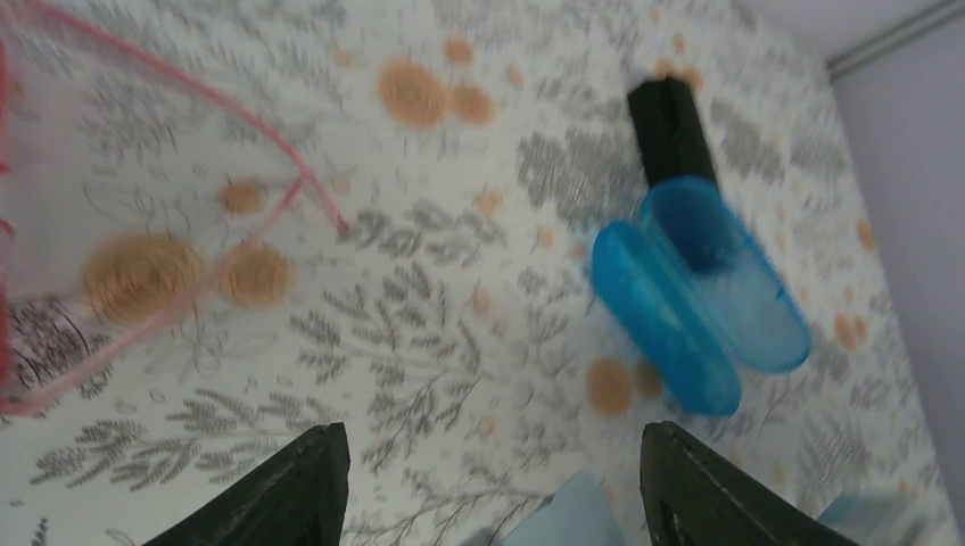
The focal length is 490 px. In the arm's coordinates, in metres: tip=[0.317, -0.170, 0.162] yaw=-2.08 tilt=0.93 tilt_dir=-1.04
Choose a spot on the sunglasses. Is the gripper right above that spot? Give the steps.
Sunglasses: at (114, 228)
Going straight down, the gripper lands at: (304, 444)
Offset right in the image ≈ -0.085 m
Offset up in the image ≈ 0.084 m
Image right, in the arm's axes = (cos(yaw), sin(yaw)) = (cos(-2.08), sin(-2.08)) = (-0.487, -0.873)
Image up, in the arm's axes = (-sin(yaw), cos(yaw)) = (0.873, -0.487)
Move = offset right × image right + offset up × image up = -0.085 × (-0.487, -0.873) + 0.084 × (0.873, -0.487) = (0.115, 0.033) m
Target = tip + move = (0.317, -0.170) + (0.115, 0.033) = (0.432, -0.137) m
Distance to move = √(0.115² + 0.033²) = 0.120 m
Lined up (within 0.02 m)? 0.120 ≥ 0.02, so no
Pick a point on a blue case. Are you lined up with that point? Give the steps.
Blue case: at (695, 297)
Going straight down, the gripper lands at: (304, 444)
Offset right in the image ≈ 0.246 m
Offset up in the image ≈ 0.094 m
Image right, in the arm's axes = (cos(yaw), sin(yaw)) = (cos(-2.08), sin(-2.08)) = (-0.487, -0.873)
Image up, in the arm's axes = (-sin(yaw), cos(yaw)) = (0.873, -0.487)
Move = offset right × image right + offset up × image up = 0.246 × (-0.487, -0.873) + 0.094 × (0.873, -0.487) = (-0.038, -0.261) m
Target = tip + move = (0.317, -0.170) + (-0.038, -0.261) = (0.279, -0.431) m
Distance to move = √((-0.038)² + (-0.261)²) = 0.264 m
Lined up (within 0.02 m)? 0.264 ≥ 0.02, so no
